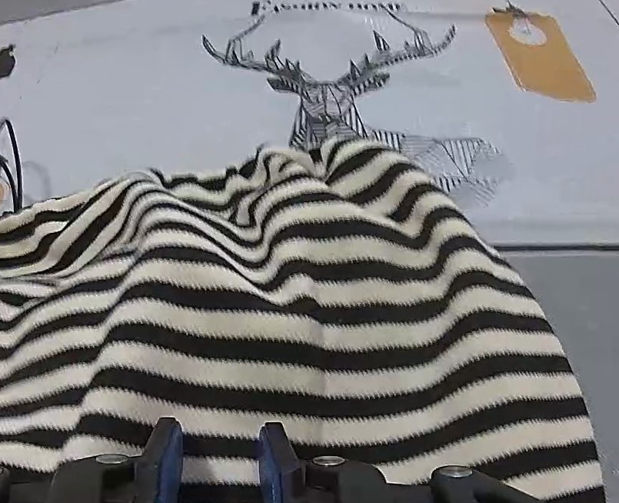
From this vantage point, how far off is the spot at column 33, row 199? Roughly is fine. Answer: 0.33 meters
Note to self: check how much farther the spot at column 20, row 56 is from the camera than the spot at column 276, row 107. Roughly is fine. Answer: 0.09 meters
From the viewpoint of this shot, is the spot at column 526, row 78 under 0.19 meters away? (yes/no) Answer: No
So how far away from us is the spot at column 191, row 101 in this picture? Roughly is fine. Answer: 0.38 meters
